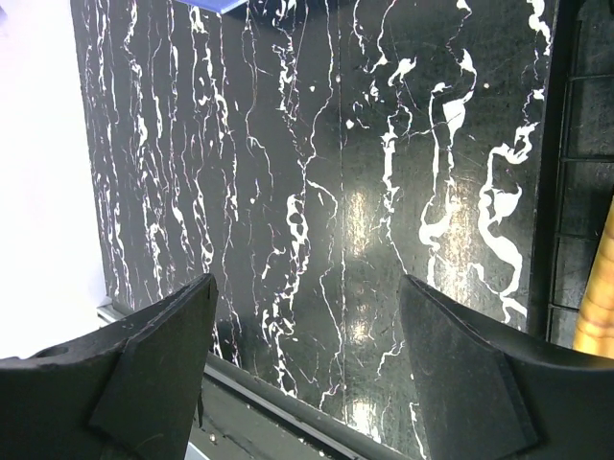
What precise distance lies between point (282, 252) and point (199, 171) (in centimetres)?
15.8

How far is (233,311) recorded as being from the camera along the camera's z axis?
427 millimetres

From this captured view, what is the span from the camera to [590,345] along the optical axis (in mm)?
144

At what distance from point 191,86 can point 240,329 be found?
0.280m

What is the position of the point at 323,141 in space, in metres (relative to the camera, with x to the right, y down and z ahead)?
(0.010, -0.075, 0.302)

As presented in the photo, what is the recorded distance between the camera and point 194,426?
52.8 cm

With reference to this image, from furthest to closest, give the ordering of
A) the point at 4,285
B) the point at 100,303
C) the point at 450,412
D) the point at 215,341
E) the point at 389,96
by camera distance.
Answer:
the point at 100,303 > the point at 4,285 > the point at 215,341 > the point at 389,96 > the point at 450,412

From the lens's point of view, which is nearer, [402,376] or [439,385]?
[439,385]

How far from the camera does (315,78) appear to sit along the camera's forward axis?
29.9cm

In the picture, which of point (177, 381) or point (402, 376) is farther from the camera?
point (402, 376)

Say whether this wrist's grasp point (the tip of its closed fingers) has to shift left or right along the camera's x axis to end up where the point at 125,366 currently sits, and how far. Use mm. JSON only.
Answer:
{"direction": "left", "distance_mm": 36}

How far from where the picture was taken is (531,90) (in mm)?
199

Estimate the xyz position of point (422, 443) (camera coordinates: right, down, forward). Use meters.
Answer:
(0.084, 0.156, 0.278)

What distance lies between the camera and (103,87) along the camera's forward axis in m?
0.598

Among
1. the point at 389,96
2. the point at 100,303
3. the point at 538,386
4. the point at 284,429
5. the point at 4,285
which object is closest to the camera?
the point at 538,386

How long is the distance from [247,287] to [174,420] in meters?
0.300

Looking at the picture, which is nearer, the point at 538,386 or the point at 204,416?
the point at 538,386

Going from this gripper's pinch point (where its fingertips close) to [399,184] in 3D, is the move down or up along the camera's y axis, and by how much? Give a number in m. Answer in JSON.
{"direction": "up", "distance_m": 0.054}

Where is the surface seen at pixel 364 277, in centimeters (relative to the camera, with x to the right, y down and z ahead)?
(4.2, 3.4, 29.3)

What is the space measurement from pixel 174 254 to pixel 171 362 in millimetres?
436

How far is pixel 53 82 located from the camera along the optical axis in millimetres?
686

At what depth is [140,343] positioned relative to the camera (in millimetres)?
82

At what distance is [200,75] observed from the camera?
1.337ft

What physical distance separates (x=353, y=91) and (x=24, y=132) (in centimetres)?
67.1

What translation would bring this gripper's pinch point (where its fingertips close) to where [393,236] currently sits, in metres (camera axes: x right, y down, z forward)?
(0.061, -0.018, 0.121)

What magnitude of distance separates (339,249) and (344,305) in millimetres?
47

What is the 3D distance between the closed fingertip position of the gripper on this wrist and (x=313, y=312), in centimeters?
19.6
